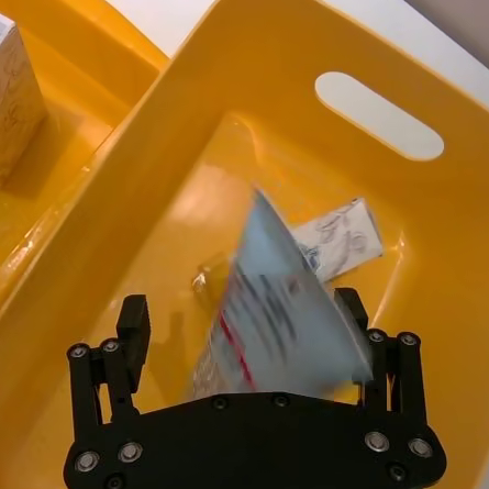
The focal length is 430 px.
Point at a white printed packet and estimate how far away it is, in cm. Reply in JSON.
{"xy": [345, 236], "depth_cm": 22.8}
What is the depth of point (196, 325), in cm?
26.2
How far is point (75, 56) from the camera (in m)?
0.257
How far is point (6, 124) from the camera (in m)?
0.219
